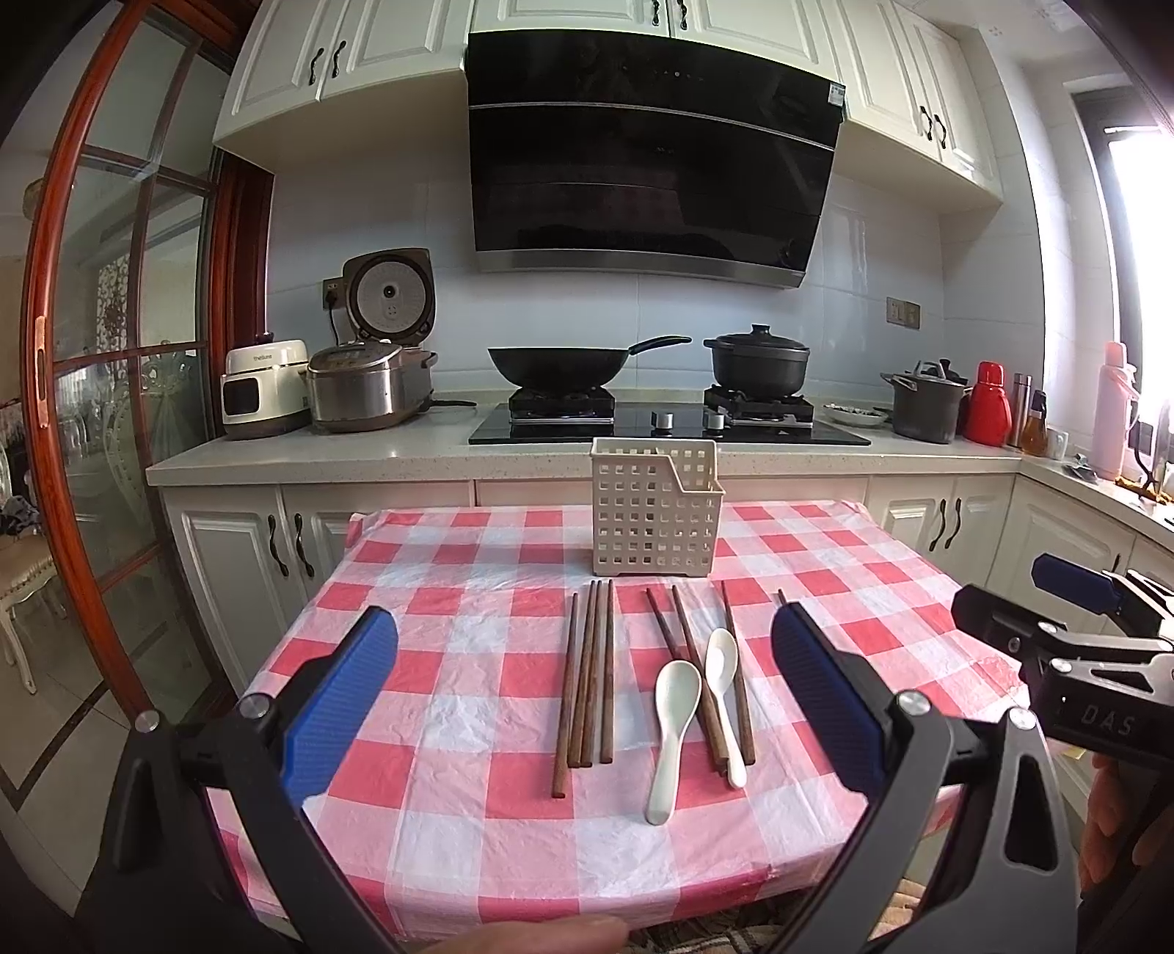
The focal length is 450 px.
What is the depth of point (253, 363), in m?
0.818
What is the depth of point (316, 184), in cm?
100.0
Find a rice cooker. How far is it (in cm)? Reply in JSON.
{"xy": [263, 382], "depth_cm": 83.6}
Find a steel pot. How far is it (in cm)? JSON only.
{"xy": [764, 365], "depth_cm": 89.8}
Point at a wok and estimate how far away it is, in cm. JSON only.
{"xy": [540, 369], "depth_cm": 87.5}
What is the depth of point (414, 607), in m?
0.452
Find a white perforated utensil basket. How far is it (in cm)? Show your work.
Pixel: (658, 494)
Edges: (593, 506), (720, 507)
Apparent size = sqrt((720 - 593)^2 + (507 - 506)^2) = 127 px
Real size: about 14.2 cm
Depth = focal length * real size / apparent size = 450 * 14.2 / 127 = 50.3 cm
